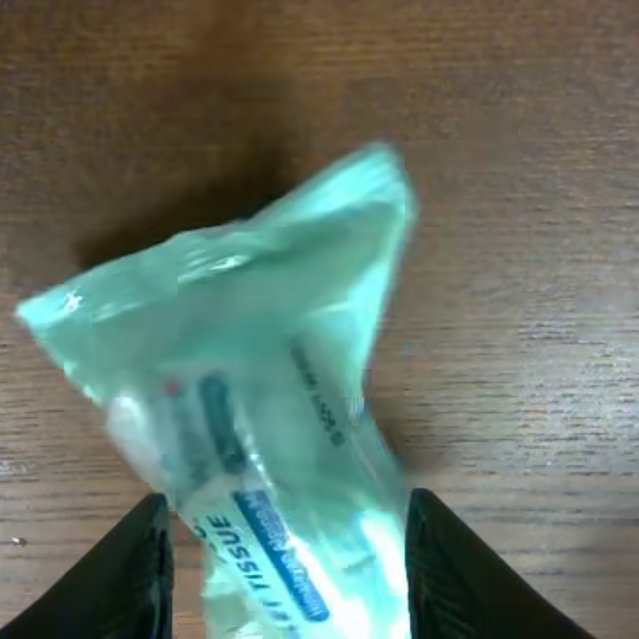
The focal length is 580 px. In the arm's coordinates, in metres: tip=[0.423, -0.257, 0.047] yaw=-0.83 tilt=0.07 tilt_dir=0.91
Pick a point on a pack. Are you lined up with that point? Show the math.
Pack: at (254, 391)
Going straight down, the gripper lands at: (286, 519)
Gap right in the image ≈ -0.005 m
Gap up in the image ≈ 0.021 m
Image right, in the arm's axes = (cos(yaw), sin(yaw)) = (cos(-0.83), sin(-0.83)) = (0.675, -0.738)
Image up, in the arm's axes = (-sin(yaw), cos(yaw)) = (0.738, 0.675)
Move = gap right * image right + gap up * image up = -0.005 * (0.675, -0.738) + 0.021 * (0.738, 0.675) = (0.012, 0.018) m
Goal = tip + move = (0.423, -0.257) + (0.012, 0.018) = (0.435, -0.239) m
Length of the move = sqrt(0.012^2 + 0.018^2) = 0.022 m
Lined up (within 0.02 m)? 0.022 >= 0.02, so no
